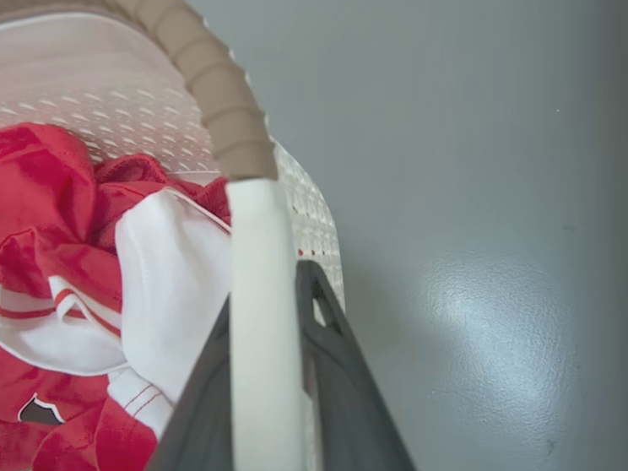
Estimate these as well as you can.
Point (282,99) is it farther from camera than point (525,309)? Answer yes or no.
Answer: yes
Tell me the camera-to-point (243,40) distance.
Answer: 23.1 cm
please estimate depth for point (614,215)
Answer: 17.6 cm
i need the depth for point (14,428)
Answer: 20.1 cm
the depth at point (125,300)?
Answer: 16.0 cm
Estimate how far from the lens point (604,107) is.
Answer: 17.9 cm
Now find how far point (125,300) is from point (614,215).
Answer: 20.0 cm
